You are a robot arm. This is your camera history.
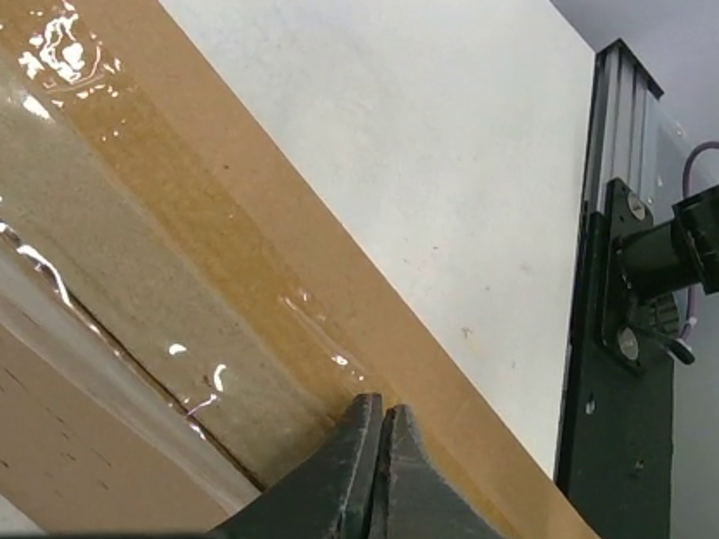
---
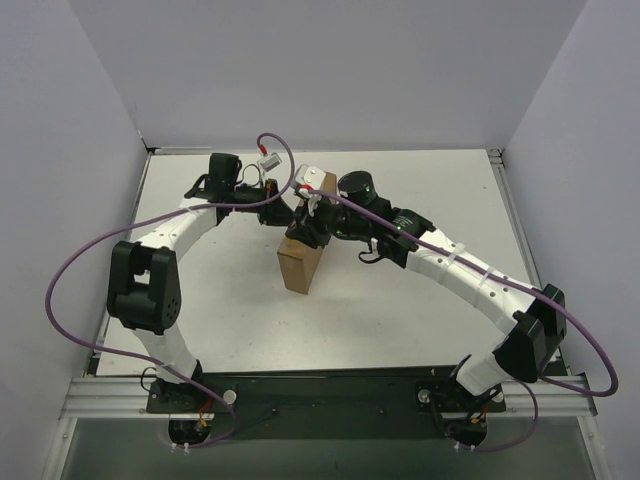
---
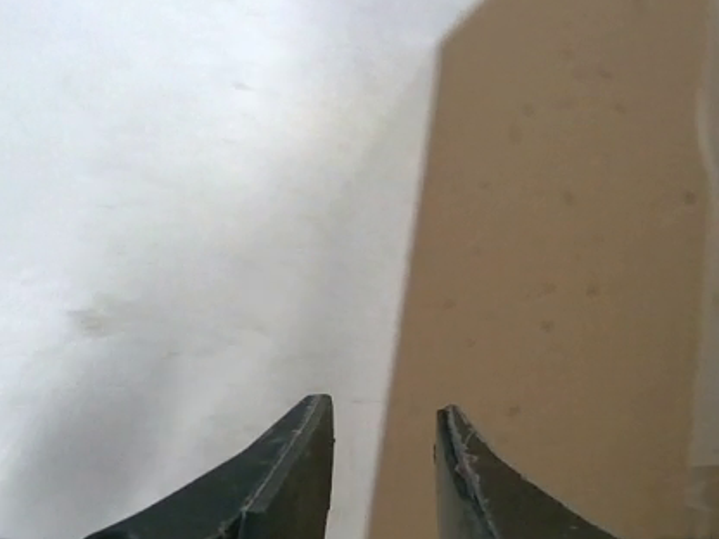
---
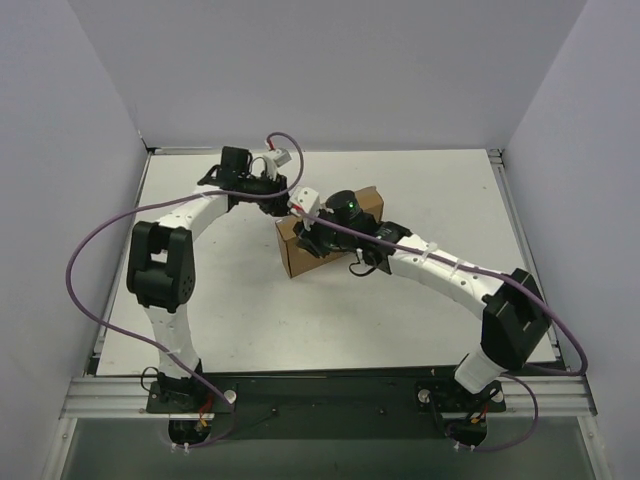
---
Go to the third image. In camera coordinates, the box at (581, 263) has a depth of 18.6 centimetres.
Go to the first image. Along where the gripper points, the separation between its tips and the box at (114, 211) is 1.9 centimetres.
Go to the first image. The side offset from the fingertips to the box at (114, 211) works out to 5.1 centimetres left.
